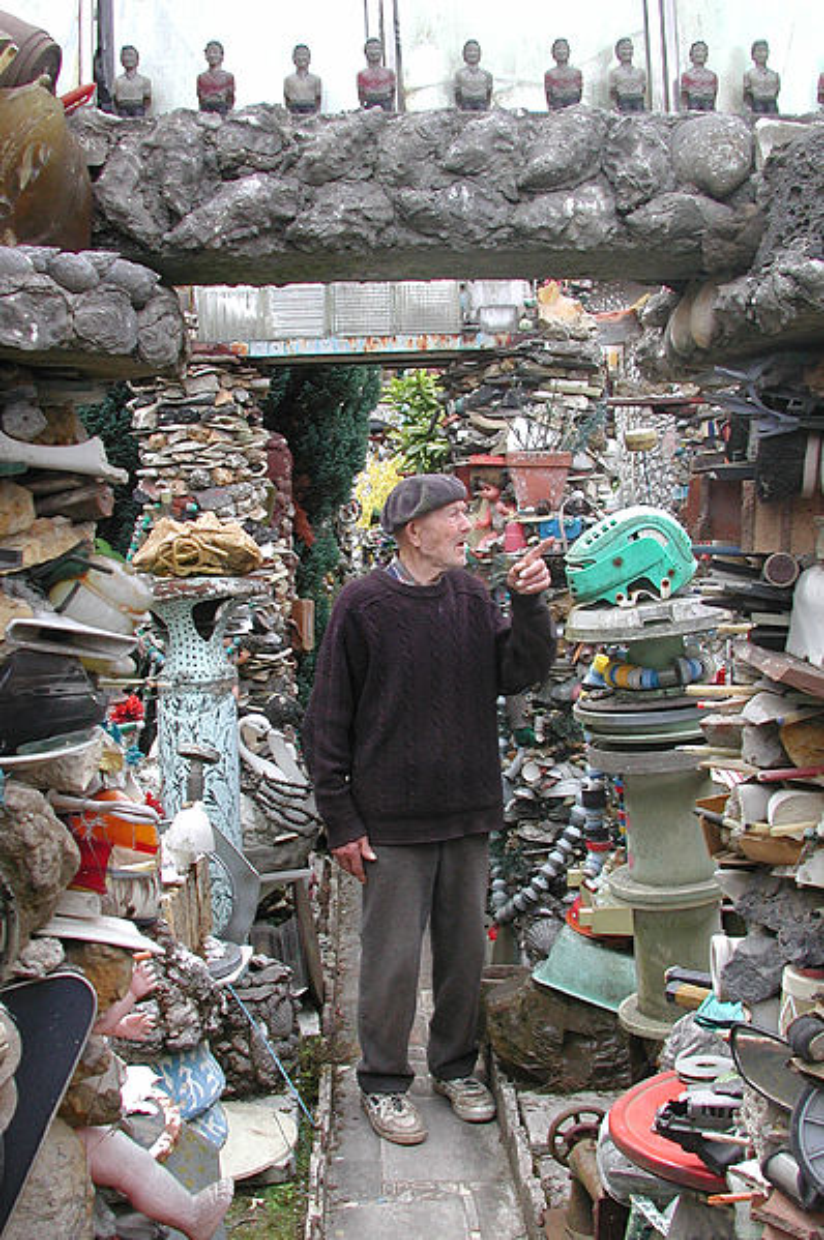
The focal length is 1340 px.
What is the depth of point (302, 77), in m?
3.049
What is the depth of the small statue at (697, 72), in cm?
307.0
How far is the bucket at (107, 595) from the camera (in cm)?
301.0
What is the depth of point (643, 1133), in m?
2.846
